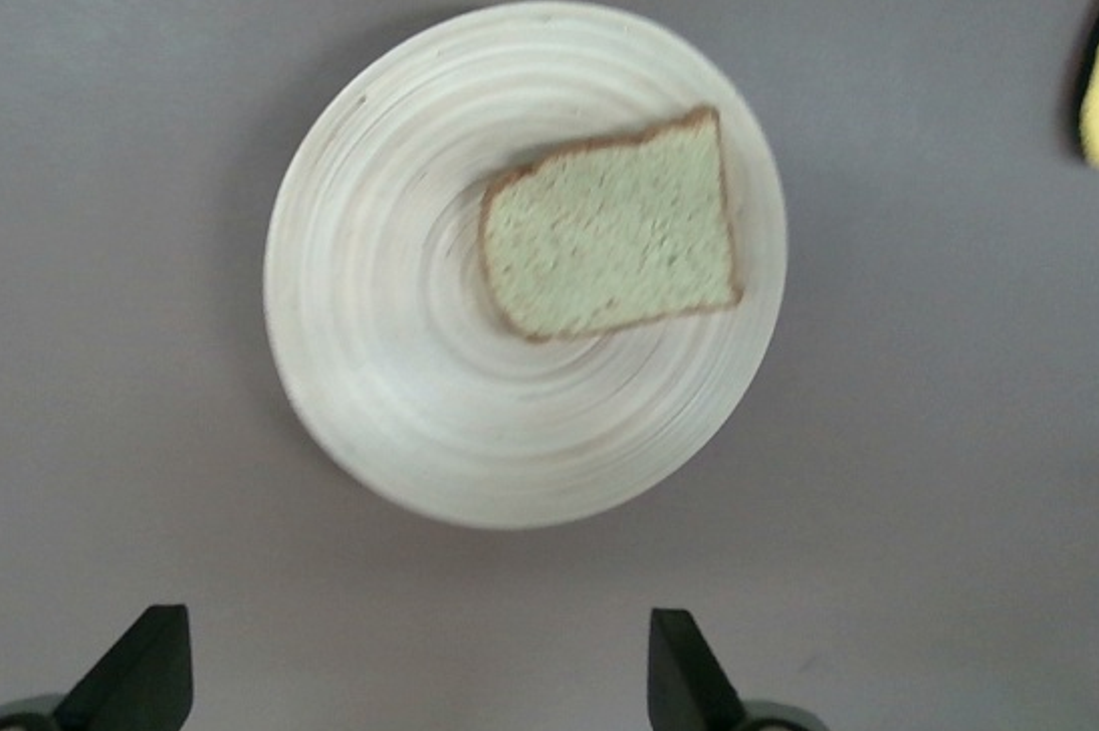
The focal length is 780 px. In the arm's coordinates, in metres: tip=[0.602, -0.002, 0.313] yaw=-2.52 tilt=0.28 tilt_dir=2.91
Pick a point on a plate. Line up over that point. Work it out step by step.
Plate: at (382, 332)
Spot straight below the gripper: (350, 319)
Offset right in the picture: about 0.018 m
Offset up in the picture: about -0.011 m
Picture right, in the arm's axes = (cos(yaw), sin(yaw)) = (cos(-2.52), sin(-2.52)) = (-0.813, -0.582)
Picture up, in the arm's axes = (-sin(yaw), cos(yaw)) = (0.582, -0.813)
Move = offset right * picture right + offset up * picture up = 0.018 * (-0.813, -0.582) + (-0.011) * (0.582, -0.813) = (-0.021, -0.002) m
Target = tip + move = (0.602, -0.002) + (-0.021, -0.002) = (0.581, -0.004) m
Distance to move = sqrt((-0.021)^2 + (-0.002)^2) = 0.021 m
Lined up already (within 0.02 m)? 0.021 >= 0.02, so no
